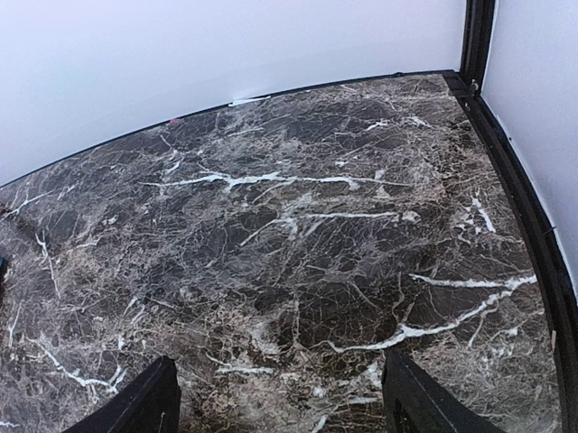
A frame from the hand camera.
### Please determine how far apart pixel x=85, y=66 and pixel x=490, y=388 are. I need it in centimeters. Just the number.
61.3

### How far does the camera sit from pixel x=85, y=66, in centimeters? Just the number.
37.0

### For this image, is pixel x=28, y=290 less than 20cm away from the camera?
No

